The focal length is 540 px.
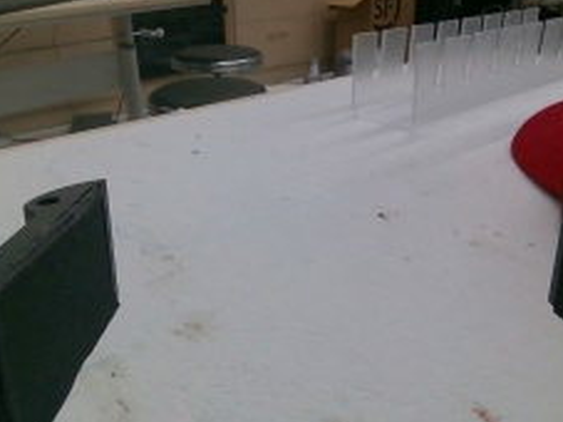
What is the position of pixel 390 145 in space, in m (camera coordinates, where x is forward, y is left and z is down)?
(0.392, -0.080, -0.048)

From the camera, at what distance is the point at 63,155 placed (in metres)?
0.385

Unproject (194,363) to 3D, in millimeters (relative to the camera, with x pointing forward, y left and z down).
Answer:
(194, 31, 54)

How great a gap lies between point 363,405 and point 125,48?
1997 millimetres

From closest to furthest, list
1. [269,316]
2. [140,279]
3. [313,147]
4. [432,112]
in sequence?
[269,316] < [140,279] < [313,147] < [432,112]

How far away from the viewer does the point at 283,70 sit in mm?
3209

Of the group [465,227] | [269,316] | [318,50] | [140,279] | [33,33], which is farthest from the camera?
[318,50]

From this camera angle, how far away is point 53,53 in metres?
2.240

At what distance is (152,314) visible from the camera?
8.69 inches

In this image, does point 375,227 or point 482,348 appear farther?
point 375,227

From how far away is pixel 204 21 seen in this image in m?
2.836

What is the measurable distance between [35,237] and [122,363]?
0.431 feet

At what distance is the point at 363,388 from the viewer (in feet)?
0.599

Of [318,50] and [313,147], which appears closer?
[313,147]

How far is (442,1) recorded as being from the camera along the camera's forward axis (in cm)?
164.0

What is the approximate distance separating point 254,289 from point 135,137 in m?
0.227

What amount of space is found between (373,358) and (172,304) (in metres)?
0.085

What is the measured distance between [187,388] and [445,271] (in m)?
0.125

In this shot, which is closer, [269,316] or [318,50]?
[269,316]

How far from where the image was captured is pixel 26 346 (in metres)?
0.069

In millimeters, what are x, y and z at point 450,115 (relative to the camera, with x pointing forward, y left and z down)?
(450, -142, -81)

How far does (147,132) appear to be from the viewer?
42.4cm

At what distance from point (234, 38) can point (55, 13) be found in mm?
1719
